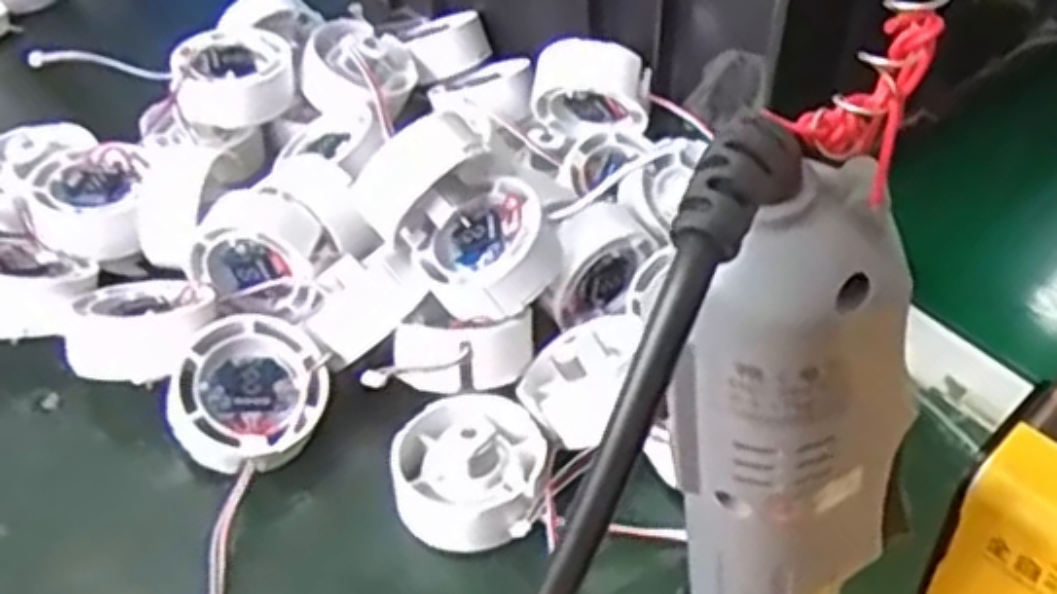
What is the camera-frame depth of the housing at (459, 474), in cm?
42.0
